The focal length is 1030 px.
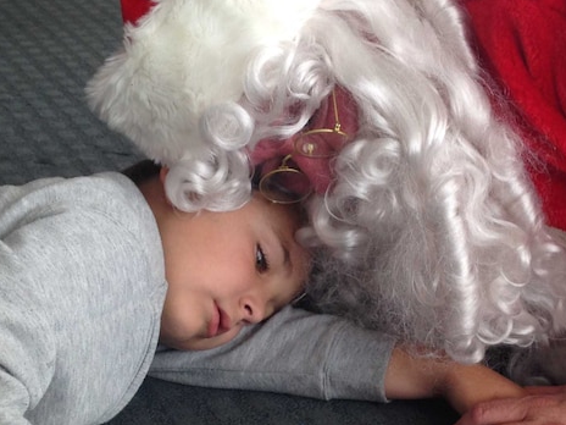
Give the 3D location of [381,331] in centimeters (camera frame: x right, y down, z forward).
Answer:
(9, 11, 97)

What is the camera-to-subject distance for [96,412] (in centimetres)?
85

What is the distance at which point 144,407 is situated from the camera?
37.0 inches

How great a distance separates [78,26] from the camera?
1.92 metres

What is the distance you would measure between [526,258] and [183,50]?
34cm

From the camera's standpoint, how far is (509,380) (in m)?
0.93

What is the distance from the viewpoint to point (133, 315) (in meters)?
0.84

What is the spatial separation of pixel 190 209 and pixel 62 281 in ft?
0.47

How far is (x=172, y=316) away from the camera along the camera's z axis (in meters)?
0.89

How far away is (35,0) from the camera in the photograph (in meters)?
2.07

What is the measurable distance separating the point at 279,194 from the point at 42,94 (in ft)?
2.60

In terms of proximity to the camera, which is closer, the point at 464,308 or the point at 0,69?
the point at 464,308

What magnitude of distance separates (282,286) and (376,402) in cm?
14

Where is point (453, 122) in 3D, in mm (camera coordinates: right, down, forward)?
(142, -75, 850)

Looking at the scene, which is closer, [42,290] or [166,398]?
[42,290]

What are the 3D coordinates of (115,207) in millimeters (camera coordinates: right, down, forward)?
(-138, -4, 856)

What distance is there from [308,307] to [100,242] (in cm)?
29

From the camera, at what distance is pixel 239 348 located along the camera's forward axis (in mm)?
954

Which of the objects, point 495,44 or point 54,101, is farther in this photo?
point 54,101

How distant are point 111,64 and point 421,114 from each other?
0.87 ft

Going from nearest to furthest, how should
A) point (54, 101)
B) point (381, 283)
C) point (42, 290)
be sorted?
point (42, 290) → point (381, 283) → point (54, 101)

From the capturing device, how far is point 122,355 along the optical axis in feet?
2.79

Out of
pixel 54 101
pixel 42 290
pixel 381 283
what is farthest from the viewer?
pixel 54 101
